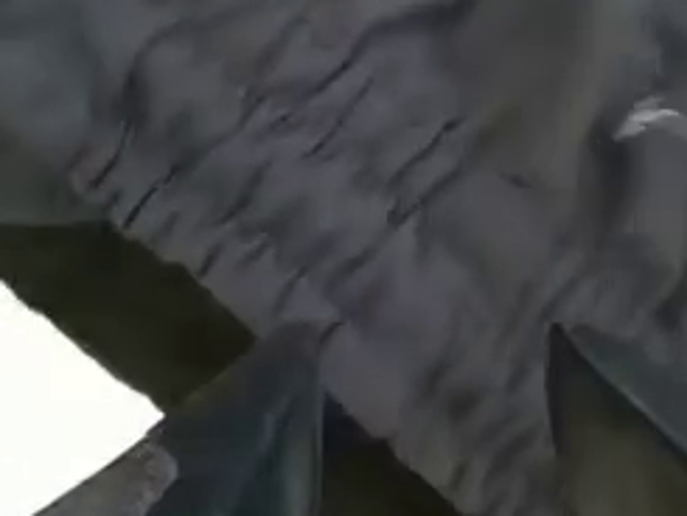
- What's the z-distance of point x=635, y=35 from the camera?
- about 17.0 centimeters
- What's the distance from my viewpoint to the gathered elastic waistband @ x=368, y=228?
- about 16.0 centimeters
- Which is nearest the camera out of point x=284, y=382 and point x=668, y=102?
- point x=284, y=382
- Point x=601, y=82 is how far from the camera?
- about 16.8 centimeters
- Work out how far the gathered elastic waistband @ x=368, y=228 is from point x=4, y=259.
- about 6.4 centimeters
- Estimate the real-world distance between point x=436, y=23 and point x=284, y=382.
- about 10.3 centimeters
